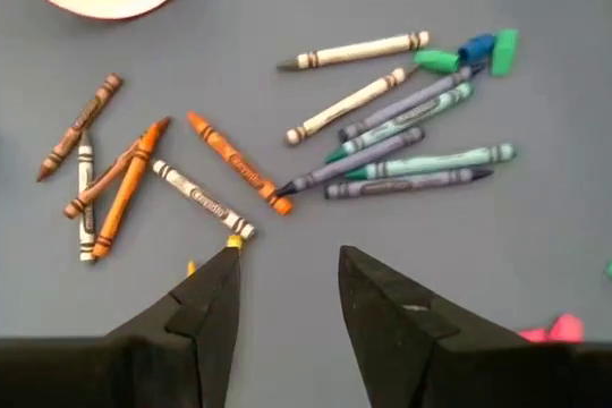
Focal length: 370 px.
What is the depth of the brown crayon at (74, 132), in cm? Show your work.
Physical size ~ 9.1 cm
Opposite edges: (39, 180), (117, 76)
Size in pixels = sqrt((117 - 39)**2 + (180 - 76)**2) = 130 px
Depth = focal length * physical size / size in pixels = 370 * 9.1 / 130 = 25.9 cm
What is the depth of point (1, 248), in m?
0.257
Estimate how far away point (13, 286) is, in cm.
25.1
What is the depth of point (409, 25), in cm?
22.3
